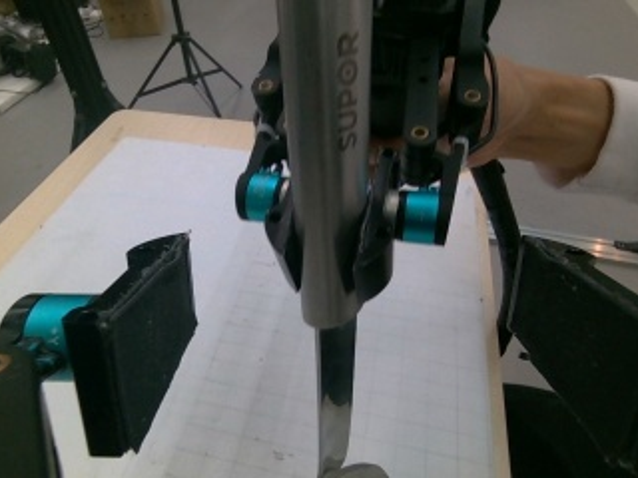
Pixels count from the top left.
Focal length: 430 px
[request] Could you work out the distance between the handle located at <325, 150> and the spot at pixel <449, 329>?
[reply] 35.4 centimetres
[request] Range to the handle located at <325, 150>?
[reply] 10.3 centimetres
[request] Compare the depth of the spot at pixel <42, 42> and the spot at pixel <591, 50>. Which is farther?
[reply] the spot at pixel <591, 50>
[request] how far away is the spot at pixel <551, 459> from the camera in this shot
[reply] 40.5 centimetres
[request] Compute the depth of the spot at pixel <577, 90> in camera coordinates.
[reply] 24.5 centimetres
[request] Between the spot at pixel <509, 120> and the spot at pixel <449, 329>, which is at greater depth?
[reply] the spot at pixel <449, 329>
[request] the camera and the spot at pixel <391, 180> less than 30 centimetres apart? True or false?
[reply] true
